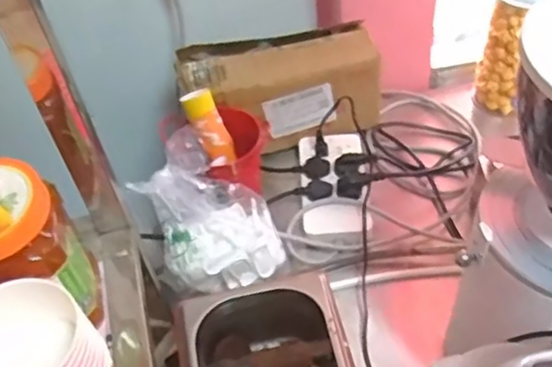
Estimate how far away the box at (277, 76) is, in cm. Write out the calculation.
Endpoints: (179, 87), (380, 56)
True size ≈ 29.2 cm
Size in pixels = √((380 − 179)² + (87 − 56)²) = 203 px
Focal length ≈ 640 px
Depth = focal length × true size ÷ size in pixels = 640 × 29.2 ÷ 203 = 92.1 cm
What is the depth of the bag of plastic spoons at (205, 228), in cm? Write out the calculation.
Endpoints: (169, 163), (232, 289)
True size ≈ 16.5 cm
Size in pixels = √((232 − 169)² + (289 − 163)²) = 141 px
Depth = focal length × true size ÷ size in pixels = 640 × 16.5 ÷ 141 = 74.9 cm
